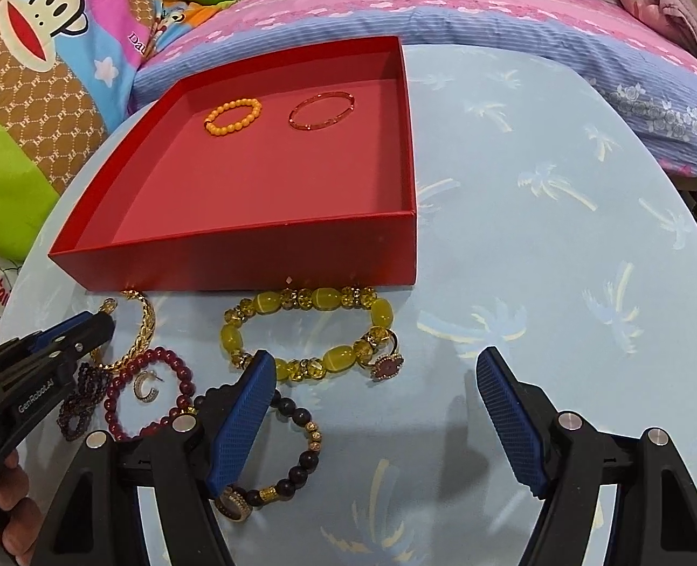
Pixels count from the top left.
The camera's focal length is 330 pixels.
Find the depth of the point at [313, 322].
I'd say 16.1 cm.
Find the distance between the point at [619, 383] and the camera.
The point at [619, 383] sits about 11.2 cm away.
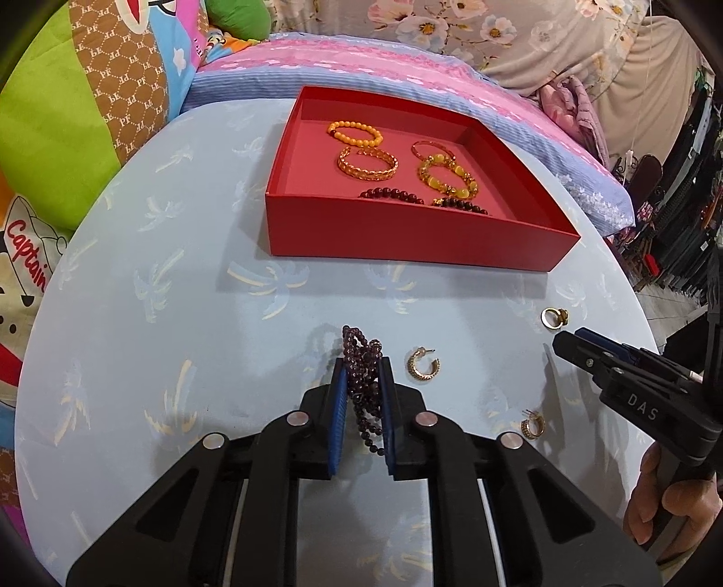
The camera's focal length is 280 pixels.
Find the depth of the point at [449, 225].
I'd say 16.0 cm.
Find the distance between the point at [477, 115] and the camera.
The point at [477, 115] sits about 43.5 cm away.
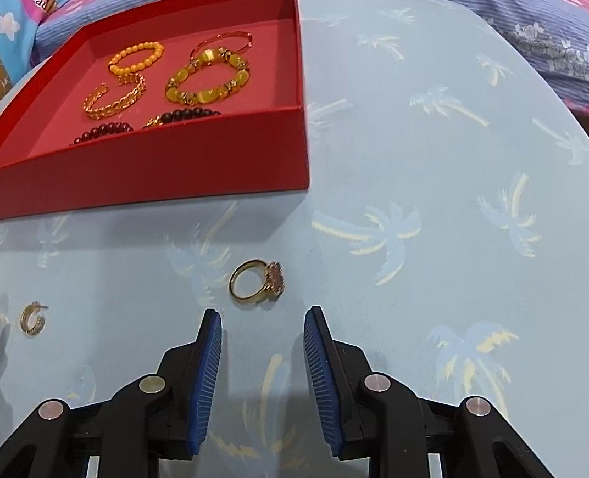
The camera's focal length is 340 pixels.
Find the depth of the point at [12, 200].
I'd say 16.5 cm.
Find the distance between the point at [63, 213] and the camera.
The point at [63, 213] sits about 18.2 cm away.
